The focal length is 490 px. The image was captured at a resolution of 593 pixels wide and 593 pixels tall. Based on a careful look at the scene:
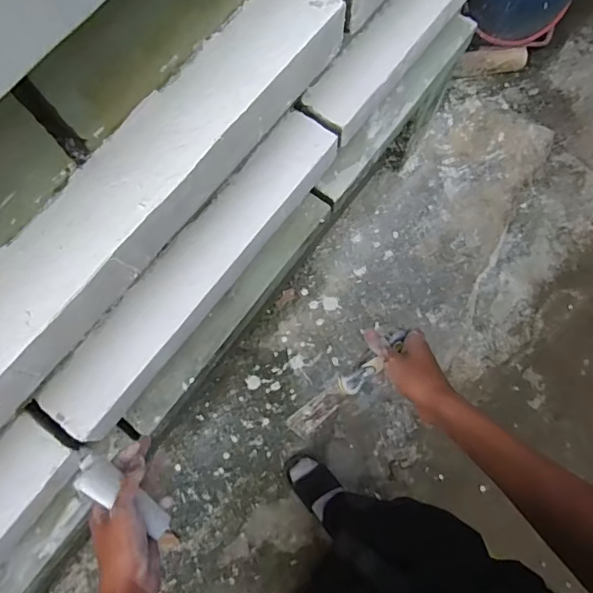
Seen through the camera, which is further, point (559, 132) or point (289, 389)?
point (559, 132)

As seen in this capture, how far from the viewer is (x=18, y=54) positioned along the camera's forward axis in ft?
0.835

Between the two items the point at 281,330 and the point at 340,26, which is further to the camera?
the point at 281,330

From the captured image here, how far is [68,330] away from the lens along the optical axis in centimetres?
48.8

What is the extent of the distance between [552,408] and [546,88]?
44.51 inches

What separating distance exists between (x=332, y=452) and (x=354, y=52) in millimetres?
1072

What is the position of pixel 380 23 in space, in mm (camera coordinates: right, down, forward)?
(149, -486, 825)

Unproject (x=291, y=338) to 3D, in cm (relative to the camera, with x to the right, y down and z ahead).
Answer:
(-1.3, 12.4, 150.7)

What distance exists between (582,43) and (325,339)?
1.479 meters

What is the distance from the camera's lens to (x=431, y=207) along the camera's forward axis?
5.214ft

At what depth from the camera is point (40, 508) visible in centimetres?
68.9

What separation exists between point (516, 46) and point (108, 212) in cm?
165.1

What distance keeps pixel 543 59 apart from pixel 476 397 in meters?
1.261

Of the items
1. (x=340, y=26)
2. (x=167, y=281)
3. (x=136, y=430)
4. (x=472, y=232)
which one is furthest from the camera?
(x=472, y=232)

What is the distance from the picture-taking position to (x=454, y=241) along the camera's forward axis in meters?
1.571

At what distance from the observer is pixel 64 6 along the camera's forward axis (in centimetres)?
25.4

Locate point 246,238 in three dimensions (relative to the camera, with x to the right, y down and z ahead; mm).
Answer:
(-78, -94, 767)

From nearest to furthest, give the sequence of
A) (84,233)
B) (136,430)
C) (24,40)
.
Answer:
(24,40) → (84,233) → (136,430)

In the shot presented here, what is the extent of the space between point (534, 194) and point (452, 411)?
1.329m

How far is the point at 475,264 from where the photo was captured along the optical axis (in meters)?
1.557

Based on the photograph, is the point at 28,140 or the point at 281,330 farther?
the point at 281,330

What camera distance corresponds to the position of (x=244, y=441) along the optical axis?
145.3 cm

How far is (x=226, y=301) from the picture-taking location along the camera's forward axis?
1.018 m
